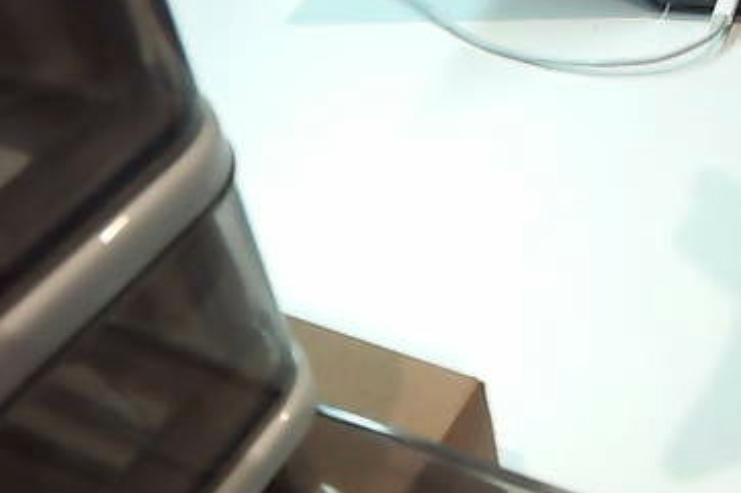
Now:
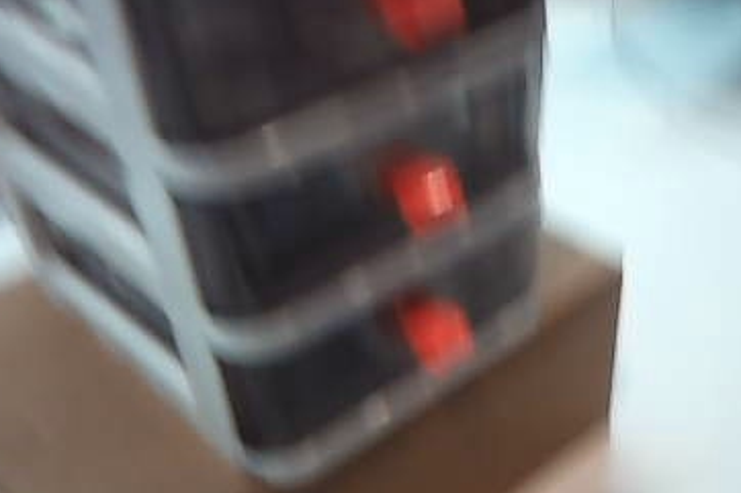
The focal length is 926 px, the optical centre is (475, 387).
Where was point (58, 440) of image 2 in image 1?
out of view
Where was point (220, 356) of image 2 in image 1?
out of view
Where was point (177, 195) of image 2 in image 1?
out of view
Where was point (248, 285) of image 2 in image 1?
out of view
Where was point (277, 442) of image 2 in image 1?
out of view
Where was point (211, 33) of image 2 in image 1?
out of view
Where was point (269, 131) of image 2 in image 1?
out of view
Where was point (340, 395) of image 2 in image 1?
out of view
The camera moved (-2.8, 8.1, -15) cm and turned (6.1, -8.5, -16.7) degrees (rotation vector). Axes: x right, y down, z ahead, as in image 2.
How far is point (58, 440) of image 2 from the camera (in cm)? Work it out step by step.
Same point in image 1: out of view, so can't triangulate
Depth ≈ 29.2 cm
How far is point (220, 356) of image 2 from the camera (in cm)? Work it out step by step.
Same point in image 1: out of view, so can't triangulate
Depth ≈ 25.7 cm
